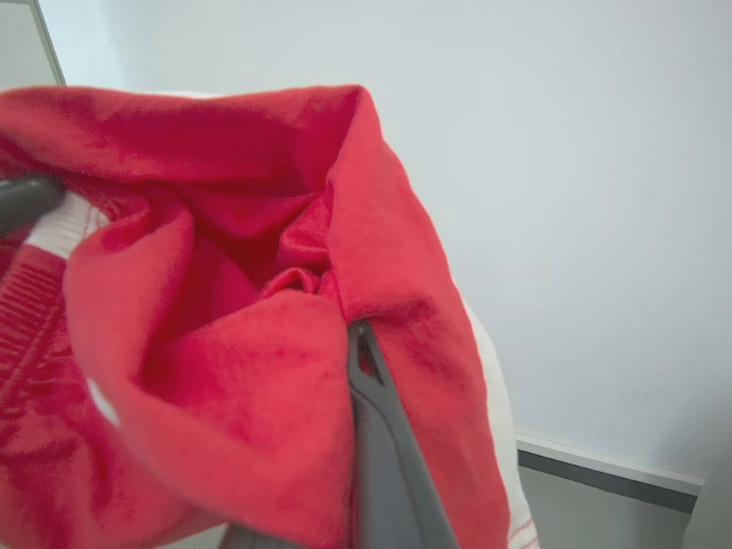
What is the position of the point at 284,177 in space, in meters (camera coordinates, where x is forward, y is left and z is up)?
(0.123, 0.027, 0.032)

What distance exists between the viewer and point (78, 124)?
3.97 inches

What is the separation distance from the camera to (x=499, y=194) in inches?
20.35

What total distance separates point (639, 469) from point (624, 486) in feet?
0.17

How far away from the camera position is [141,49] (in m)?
0.74

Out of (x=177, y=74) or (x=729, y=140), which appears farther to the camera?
(x=177, y=74)

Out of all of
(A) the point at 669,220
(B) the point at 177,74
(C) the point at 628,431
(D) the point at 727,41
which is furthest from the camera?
(B) the point at 177,74

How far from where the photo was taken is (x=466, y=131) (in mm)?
508

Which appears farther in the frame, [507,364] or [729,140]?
[507,364]

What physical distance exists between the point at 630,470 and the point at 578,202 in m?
0.43

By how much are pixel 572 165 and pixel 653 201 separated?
0.322 feet

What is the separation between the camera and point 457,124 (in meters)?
0.51

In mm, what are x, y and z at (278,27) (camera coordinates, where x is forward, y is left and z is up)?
(581, 135, 378)

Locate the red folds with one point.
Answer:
[219, 305]

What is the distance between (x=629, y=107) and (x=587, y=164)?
0.221 feet

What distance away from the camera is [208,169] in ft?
0.38

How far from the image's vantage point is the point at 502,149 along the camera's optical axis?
19.47 inches

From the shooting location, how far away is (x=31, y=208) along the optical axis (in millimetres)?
99
